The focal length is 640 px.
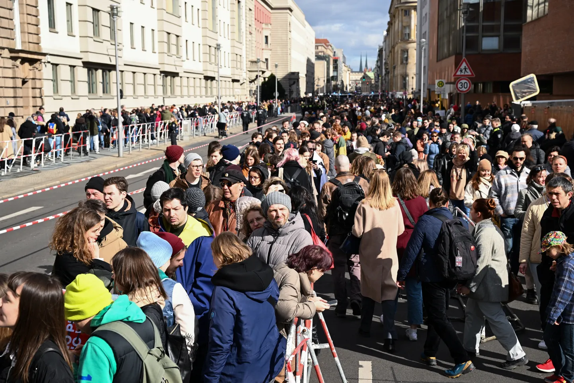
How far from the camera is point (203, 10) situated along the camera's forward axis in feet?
194

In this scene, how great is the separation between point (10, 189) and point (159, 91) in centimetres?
2913

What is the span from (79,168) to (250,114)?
25.3 m

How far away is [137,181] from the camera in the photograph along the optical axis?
19.8 metres

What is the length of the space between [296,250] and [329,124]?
15796mm

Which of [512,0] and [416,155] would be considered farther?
[512,0]

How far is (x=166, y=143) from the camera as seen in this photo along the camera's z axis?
113 feet

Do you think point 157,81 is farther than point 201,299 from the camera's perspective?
Yes

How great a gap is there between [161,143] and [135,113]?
2.39m

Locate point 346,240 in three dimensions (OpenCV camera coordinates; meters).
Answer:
(0.66, 0.55, 7.09)

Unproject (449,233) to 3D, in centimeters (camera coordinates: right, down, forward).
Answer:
(153, 39, 599)

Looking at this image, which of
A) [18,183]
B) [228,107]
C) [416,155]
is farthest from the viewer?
[228,107]

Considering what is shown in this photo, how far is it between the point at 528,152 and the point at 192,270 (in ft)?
21.9

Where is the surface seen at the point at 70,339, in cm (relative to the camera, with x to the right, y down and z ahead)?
(-134, 91, 393)

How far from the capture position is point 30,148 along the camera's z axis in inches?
867

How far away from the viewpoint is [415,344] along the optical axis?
6867 millimetres

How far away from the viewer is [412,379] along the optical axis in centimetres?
593

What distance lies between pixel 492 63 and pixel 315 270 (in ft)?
132

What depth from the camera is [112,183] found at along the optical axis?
626 centimetres

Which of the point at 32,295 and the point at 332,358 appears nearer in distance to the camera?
the point at 32,295

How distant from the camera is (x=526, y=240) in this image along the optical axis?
714cm

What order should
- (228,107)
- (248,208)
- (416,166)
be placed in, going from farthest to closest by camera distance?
(228,107) → (416,166) → (248,208)

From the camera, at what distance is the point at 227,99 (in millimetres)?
70312
